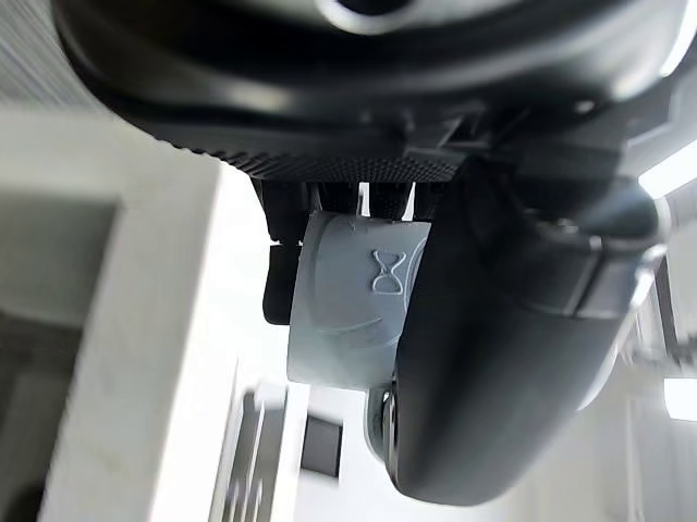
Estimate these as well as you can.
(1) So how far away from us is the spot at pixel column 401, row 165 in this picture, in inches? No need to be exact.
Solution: It's roughly 3 in from the lens.
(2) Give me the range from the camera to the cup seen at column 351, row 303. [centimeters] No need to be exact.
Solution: Somewhere near 10 cm.
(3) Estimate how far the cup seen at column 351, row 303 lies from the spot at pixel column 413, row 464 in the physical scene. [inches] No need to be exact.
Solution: The distance is about 2 in.
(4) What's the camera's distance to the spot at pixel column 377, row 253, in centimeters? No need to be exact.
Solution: Its depth is about 10 cm.
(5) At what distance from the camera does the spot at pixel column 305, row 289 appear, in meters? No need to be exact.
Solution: 0.10 m from the camera.
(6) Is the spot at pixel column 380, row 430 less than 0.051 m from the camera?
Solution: no
